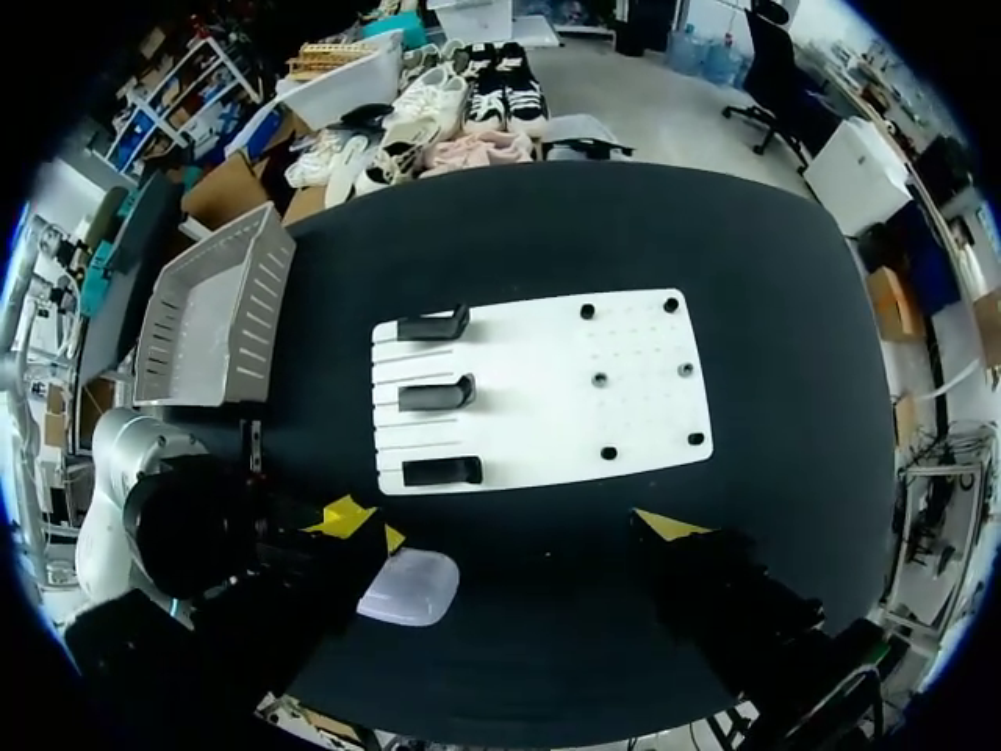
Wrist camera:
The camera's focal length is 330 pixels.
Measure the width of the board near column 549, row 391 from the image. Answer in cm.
~15.8 cm.
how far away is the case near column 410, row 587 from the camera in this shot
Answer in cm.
~11.6 cm.
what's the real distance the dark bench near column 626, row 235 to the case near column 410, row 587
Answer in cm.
~34.3 cm.
